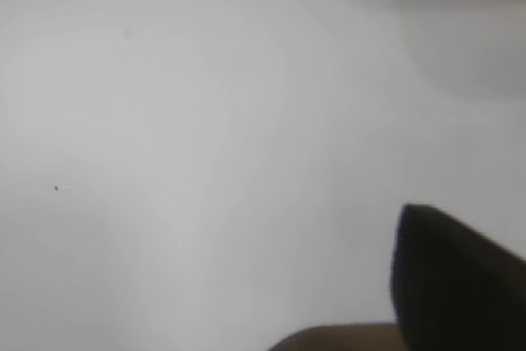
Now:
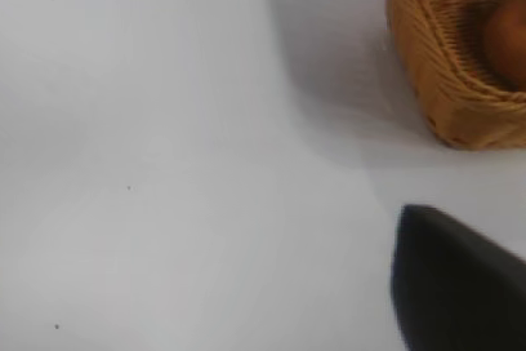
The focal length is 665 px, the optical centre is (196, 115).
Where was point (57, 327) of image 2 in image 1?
[56, 186]
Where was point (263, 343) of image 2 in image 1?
[273, 206]
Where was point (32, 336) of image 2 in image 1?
[30, 195]
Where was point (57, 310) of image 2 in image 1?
[55, 168]
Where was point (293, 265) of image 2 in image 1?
[309, 121]
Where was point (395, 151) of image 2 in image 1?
out of view
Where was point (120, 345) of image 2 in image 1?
[123, 205]
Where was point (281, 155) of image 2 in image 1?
out of view
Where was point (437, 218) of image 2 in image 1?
on the gripper
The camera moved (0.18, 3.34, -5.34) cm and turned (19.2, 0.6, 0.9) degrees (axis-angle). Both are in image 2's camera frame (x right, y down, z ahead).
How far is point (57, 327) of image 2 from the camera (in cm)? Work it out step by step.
Same point in image 1: (56, 186)
Lens distortion: small
With the camera's turn undone = (56, 186) rotated by (-19.2, -0.6, -0.9) degrees = (37, 432)
Shift in y = 432 - 327 = 105 px
Pixels from centre = 432 - 115 = 317 px
Depth = (focal length × move down - pixels from centre × move ahead) / shift = (665 × 3.34 - 317 × (-5.34)) / 105 = (2221.1 - (-1692.78)) / 105 = 3913.88 / 105 = 37.3 cm
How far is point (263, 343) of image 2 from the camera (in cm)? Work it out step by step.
Same point in image 1: (273, 206)
Lens distortion: small
With the camera's turn undone = (273, 206) rotated by (-19.2, -0.6, -0.9) degrees = (278, 452)
Shift in y = 452 - 343 = 109 px
Pixels from centre = 452 - 115 = 337 px
Depth = (focal length × move down - pixels from centre × move ahead) / shift = (665 × 3.34 - 337 × (-5.34)) / 109 = (2221.1 - (-1799.58)) / 109 = 4020.68 / 109 = 36.9 cm
